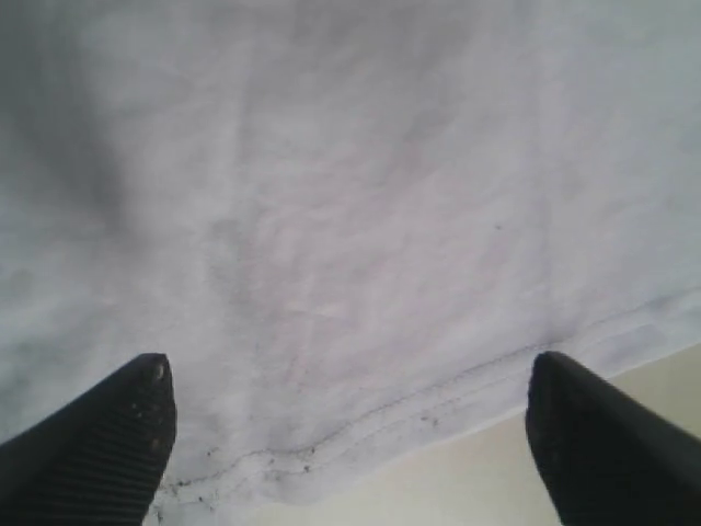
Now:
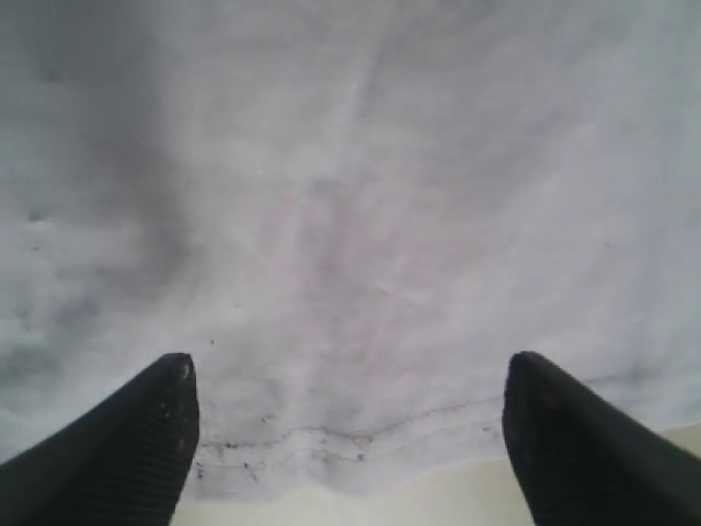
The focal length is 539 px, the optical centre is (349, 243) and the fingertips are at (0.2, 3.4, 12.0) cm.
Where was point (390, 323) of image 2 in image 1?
[312, 340]
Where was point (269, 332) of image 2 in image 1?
[200, 371]
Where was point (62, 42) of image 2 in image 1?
out of view
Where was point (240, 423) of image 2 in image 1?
[188, 461]
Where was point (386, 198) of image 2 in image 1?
[283, 227]
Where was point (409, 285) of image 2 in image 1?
[321, 301]
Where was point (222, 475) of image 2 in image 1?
[180, 512]
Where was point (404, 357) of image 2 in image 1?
[332, 368]
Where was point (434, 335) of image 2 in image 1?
[355, 343]
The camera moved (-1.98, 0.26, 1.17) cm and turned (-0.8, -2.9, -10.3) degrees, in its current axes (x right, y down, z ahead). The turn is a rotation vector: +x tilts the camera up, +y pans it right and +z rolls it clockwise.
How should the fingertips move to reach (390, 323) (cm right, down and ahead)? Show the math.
In image 1: (312, 340)
Lens distortion: small
Corrected for the turn = (312, 340) rotated by (0.8, 2.9, 10.3) degrees = (323, 326)
Disparity in x = 323 − 390 = -67 px
Pixels from centre = 323 − 349 = -26 px
Depth = (focal length × move right − pixels from centre × move ahead) / disparity = (539 × (-1.98) − (-26) × 1.17) / (-67) = (-1067.22 − (-30.42)) / (-67) = -1036.8 / (-67) = 15.5 cm
Right of the camera = (x − centre x) × depth / focal length = (390 − 349) × 15.5 / 539 = 1.2 cm
Down from the camera = (y − centre y) × depth / focal length = (323 − 243) × 15.5 / 539 = 2.3 cm
Offset = (right, down, depth) − fingertips = (1.2, 2.3, 15.5) − (0.2, 3.4, 12.0) = (1.0, -1.1, 3.5) cm
Between the fingers? no
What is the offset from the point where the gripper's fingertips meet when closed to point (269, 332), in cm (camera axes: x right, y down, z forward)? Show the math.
In image 1: (200, 371)
Lens distortion: small
Corrected for the turn = (200, 371) rotated by (0.8, 2.9, 10.3) degrees = (210, 336)
Disparity in x = 210 − 269 = -59 px
Pixels from centre = 210 − 349 = -139 px
Depth = (focal length × move right − pixels from centre × move ahead) / disparity = (539 × (-1.98) − (-139) × 1.17) / (-59) = (-1067.22 − (-162.63)) / (-59) = -904.59 / (-59) = 15.3 cm
Right of the camera = (x − centre x) × depth / focal length = (269 − 349) × 15.3 / 539 = -2.3 cm
Down from the camera = (y − centre y) × depth / focal length = (332 − 243) × 15.3 / 539 = 2.5 cm
Offset = (right, down, depth) − fingertips = (-2.3, 2.5, 15.3) − (0.2, 3.4, 12.0) = (-2.5, -0.9, 3.3) cm
Between the fingers? no
